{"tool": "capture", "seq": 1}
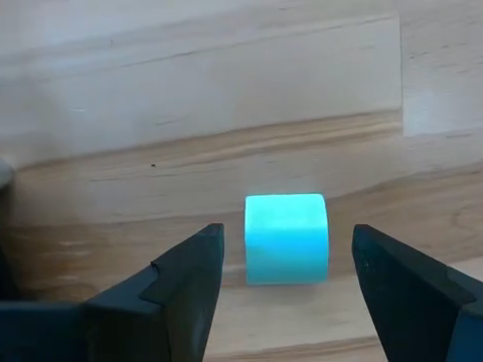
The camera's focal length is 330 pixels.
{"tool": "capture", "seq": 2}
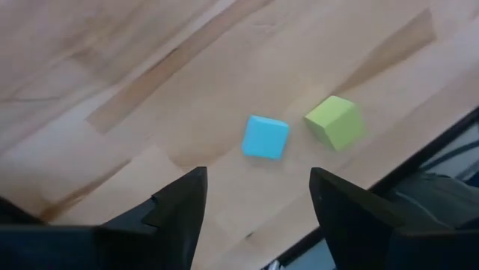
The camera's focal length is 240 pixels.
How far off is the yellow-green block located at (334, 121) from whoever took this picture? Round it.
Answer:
18 centimeters
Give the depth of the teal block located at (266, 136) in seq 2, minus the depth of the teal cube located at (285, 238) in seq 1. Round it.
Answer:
9 centimeters
